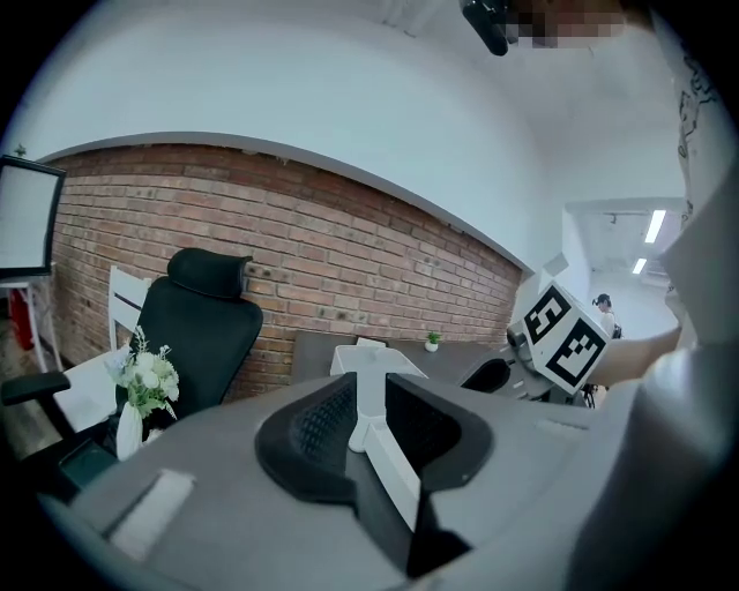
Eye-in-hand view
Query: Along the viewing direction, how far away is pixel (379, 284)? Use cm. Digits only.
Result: 79.9
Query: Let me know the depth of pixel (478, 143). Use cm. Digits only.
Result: 73.0
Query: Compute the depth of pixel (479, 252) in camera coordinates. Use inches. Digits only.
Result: 40.7
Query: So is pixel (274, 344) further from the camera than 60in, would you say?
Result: No.
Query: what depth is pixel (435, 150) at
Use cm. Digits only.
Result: 64.8
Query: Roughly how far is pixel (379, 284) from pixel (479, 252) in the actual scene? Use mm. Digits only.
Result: 757
